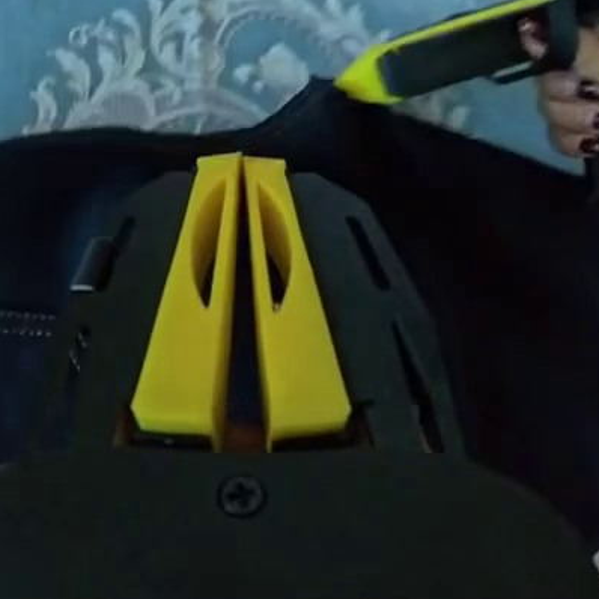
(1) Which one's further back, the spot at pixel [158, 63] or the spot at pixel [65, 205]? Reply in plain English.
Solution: The spot at pixel [158, 63] is deeper.
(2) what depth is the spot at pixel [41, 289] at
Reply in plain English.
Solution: That's 217 millimeters.
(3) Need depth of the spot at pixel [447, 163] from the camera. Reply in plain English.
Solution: 332 millimeters from the camera.
